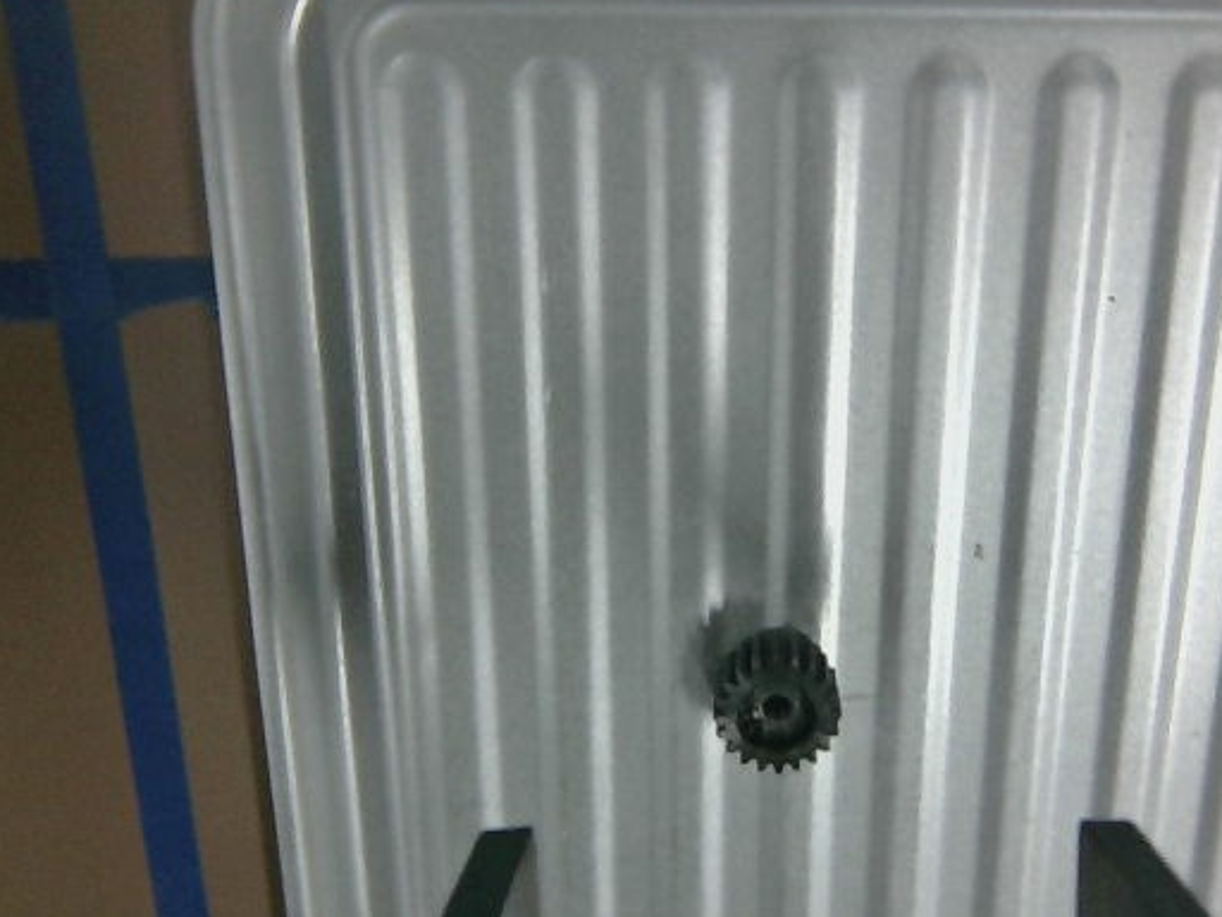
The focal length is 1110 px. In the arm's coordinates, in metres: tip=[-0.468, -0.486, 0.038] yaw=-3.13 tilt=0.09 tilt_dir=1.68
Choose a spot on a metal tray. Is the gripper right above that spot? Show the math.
Metal tray: pixel (963, 290)
Spot straight below the gripper: (789, 776)
Gap right in the image ≈ 0.030 m
Gap up in the image ≈ 0.080 m
Image right, in the arm's axes = (cos(yaw), sin(yaw)) = (cos(-3.13), sin(-3.13)) = (-1.000, -0.012)
Image up, in the arm's axes = (-sin(yaw), cos(yaw)) = (0.012, -1.000)
Move = gap right × image right + gap up × image up = 0.030 × (-1.000, -0.012) + 0.080 × (0.012, -1.000) = (-0.029, -0.080) m
New position = tip + move = (-0.468, -0.486) + (-0.029, -0.080) = (-0.497, -0.566) m
Distance to move = √((-0.029)² + (-0.080)²) = 0.085 m
Lined up (within 0.02 m)? 0.085 ≥ 0.02, so no
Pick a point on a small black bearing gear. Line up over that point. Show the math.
Small black bearing gear: pixel (776, 684)
Spot straight below the gripper: (789, 776)
Gap right in the image ≈ -0.002 m
Gap up in the image ≈ 0.016 m
Image right, in the arm's axes = (cos(yaw), sin(yaw)) = (cos(-3.13), sin(-3.13)) = (-1.000, -0.012)
Image up, in the arm's axes = (-sin(yaw), cos(yaw)) = (0.012, -1.000)
Move = gap right × image right + gap up × image up = -0.002 × (-1.000, -0.012) + 0.016 × (0.012, -1.000) = (0.002, -0.016) m
New position = tip + move = (-0.468, -0.486) + (0.002, -0.016) = (-0.466, -0.502) m
Distance to move = √(0.002² + (-0.016)²) = 0.016 m
Already lined up (within 0.02 m)? 0.016 < 0.02, so yes
